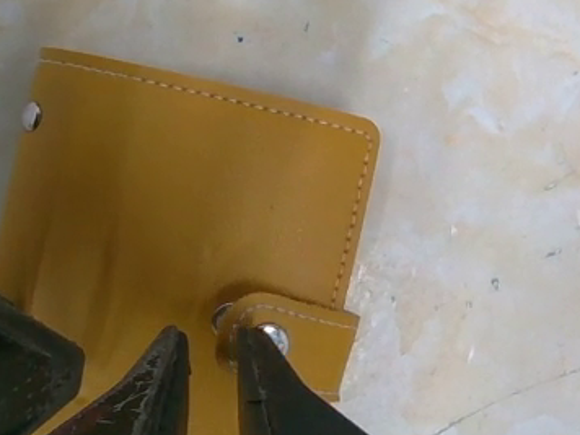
* **deeper object, the spot at pixel x=140, y=49 vs the spot at pixel x=43, y=404:** the spot at pixel x=140, y=49
* **deeper object, the spot at pixel x=15, y=64 vs the spot at pixel x=523, y=176:** the spot at pixel x=523, y=176
* **deeper object, the spot at pixel x=266, y=357 vs the spot at pixel x=321, y=191:** the spot at pixel x=321, y=191
